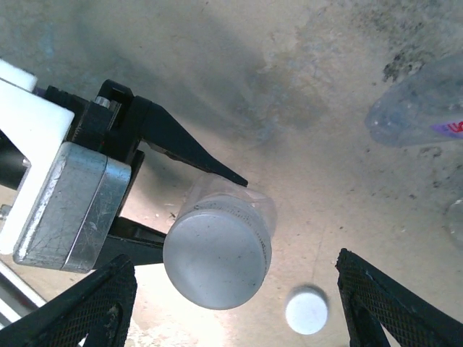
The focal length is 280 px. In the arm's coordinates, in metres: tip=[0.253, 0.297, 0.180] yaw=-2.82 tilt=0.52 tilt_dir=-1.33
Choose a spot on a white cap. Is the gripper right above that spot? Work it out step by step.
White cap: pixel (306, 312)
Going straight down, the gripper lands at: (235, 265)
Offset right in the image ≈ 0.071 m
Offset up in the image ≈ -0.091 m
Image right, in the arm's axes = (cos(yaw), sin(yaw)) = (cos(-2.82), sin(-2.82)) = (-0.949, -0.316)
Image up, in the arm's axes = (-sin(yaw), cos(yaw)) = (0.316, -0.949)
Move = offset right × image right + offset up × image up = 0.071 × (-0.949, -0.316) + (-0.091) × (0.316, -0.949) = (-0.096, 0.064) m
New position = tip + move = (0.253, 0.297) + (-0.096, 0.064) = (0.157, 0.361) m
Length of the move = √((-0.096)² + 0.064²) = 0.115 m
Lined up (within 0.02 m)? 0.115 ≥ 0.02, so no
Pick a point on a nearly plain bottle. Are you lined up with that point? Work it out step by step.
Nearly plain bottle: pixel (420, 110)
Going straight down, the gripper lands at: (235, 265)
Offset right in the image ≈ 0.131 m
Offset up in the image ≈ 0.077 m
Image right, in the arm's axes = (cos(yaw), sin(yaw)) = (cos(-2.82), sin(-2.82)) = (-0.949, -0.316)
Image up, in the arm's axes = (-sin(yaw), cos(yaw)) = (0.316, -0.949)
Move = offset right × image right + offset up × image up = 0.131 × (-0.949, -0.316) + 0.077 × (0.316, -0.949) = (-0.100, -0.114) m
New position = tip + move = (0.253, 0.297) + (-0.100, -0.114) = (0.153, 0.183) m
Length of the move = √((-0.100)² + (-0.114)²) = 0.152 m
Lined up (within 0.02 m)? 0.152 ≥ 0.02, so no
